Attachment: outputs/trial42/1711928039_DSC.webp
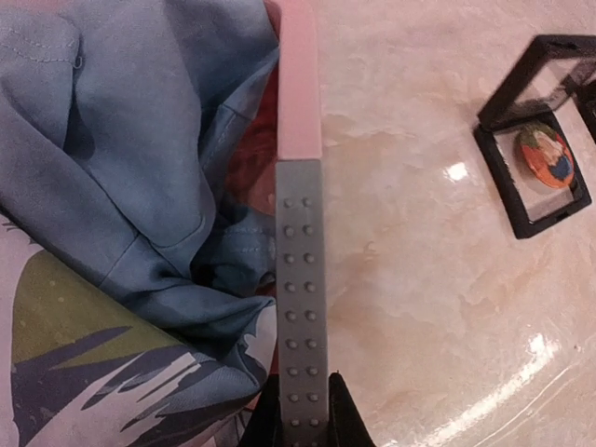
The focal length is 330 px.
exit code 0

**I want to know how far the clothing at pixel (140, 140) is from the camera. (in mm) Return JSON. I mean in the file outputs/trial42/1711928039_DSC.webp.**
{"result_mm": 86}

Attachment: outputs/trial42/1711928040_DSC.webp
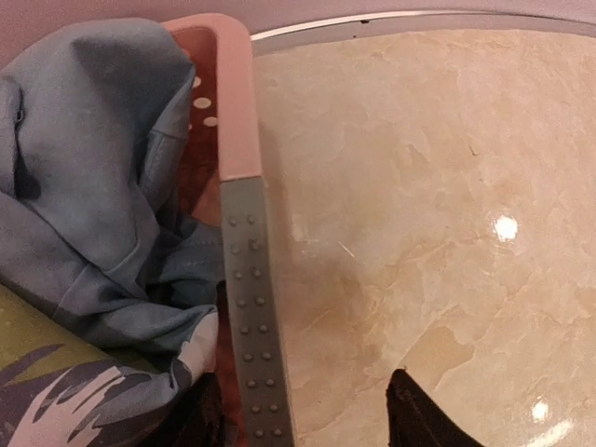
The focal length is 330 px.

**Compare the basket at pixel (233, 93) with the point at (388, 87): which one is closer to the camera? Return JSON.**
{"result": "basket at pixel (233, 93)"}

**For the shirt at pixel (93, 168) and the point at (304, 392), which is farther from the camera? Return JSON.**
{"result": "point at (304, 392)"}

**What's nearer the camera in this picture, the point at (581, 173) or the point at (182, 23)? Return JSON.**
{"result": "point at (182, 23)"}

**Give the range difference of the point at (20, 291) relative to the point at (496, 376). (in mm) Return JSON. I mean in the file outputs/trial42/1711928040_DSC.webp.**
{"result_mm": -64}

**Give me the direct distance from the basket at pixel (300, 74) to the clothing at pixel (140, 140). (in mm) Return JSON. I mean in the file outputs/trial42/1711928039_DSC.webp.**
{"result_mm": 49}

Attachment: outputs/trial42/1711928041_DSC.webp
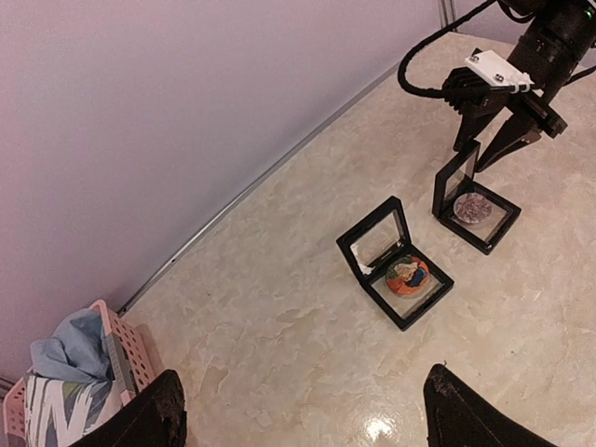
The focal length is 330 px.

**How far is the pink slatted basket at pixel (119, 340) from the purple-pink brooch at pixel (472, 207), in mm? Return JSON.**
{"result_mm": 417}

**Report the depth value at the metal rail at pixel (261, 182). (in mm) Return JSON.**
{"result_mm": 505}

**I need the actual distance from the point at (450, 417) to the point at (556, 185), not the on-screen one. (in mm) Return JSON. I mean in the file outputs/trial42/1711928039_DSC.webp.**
{"result_mm": 141}

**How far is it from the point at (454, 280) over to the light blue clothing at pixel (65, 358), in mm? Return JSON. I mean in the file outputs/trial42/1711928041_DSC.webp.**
{"result_mm": 457}

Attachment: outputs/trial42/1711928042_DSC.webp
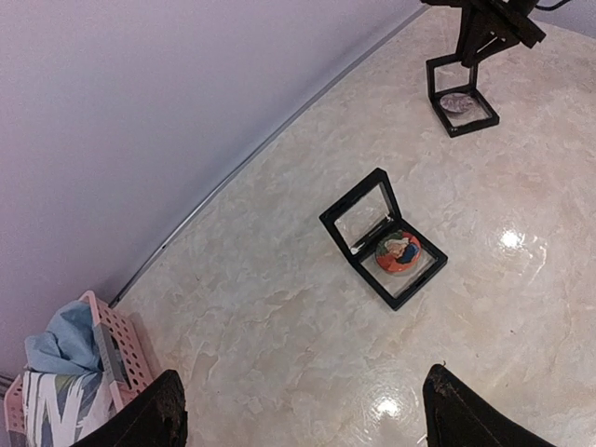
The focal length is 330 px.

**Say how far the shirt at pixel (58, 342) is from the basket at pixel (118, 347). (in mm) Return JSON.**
{"result_mm": 101}

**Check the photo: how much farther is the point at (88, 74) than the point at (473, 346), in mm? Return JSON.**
{"result_mm": 73}

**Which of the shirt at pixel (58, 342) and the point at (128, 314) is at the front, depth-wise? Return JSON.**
{"result": "shirt at pixel (58, 342)"}

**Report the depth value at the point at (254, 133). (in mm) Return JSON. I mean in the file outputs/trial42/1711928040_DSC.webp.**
{"result_mm": 87}

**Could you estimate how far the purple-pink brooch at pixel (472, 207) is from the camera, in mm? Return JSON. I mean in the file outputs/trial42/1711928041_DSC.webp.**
{"result_mm": 322}

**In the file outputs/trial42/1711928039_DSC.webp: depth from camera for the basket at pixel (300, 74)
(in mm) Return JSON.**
{"result_mm": 79}

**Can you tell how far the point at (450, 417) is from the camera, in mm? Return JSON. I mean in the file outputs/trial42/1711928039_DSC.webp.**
{"result_mm": 140}

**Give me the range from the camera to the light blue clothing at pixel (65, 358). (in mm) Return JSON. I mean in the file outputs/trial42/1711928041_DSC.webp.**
{"result_mm": 312}

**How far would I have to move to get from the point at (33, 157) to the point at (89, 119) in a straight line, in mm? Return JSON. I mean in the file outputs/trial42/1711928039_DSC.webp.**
{"result_mm": 21}

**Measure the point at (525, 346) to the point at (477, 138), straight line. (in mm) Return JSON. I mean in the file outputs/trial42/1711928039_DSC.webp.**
{"result_mm": 123}

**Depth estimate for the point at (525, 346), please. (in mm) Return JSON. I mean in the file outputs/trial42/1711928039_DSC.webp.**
{"result_mm": 146}

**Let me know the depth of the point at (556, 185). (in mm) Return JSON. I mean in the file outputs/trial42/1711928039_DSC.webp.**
{"result_mm": 147}

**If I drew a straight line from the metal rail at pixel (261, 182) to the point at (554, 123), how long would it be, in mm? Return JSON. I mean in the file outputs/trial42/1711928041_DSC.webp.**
{"result_mm": 403}

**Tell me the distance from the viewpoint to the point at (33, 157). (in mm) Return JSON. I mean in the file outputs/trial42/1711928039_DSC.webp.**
{"result_mm": 70}

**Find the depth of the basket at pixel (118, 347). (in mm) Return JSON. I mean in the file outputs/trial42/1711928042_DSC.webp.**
{"result_mm": 319}

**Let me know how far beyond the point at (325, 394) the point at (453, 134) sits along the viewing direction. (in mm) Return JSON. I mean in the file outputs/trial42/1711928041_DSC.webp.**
{"result_mm": 133}

